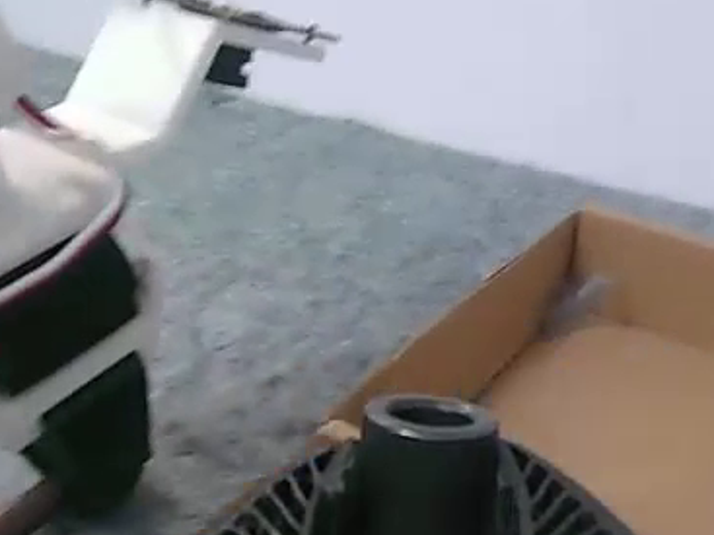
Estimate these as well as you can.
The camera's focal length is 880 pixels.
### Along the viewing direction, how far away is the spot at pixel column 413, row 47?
0.425 meters

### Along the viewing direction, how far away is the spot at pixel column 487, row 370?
0.273 meters

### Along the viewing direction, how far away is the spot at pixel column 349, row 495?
0.114 meters

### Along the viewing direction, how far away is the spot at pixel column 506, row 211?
0.374 meters

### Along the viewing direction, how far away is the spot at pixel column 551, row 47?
0.391 meters

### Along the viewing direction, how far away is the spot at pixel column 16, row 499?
0.234 meters

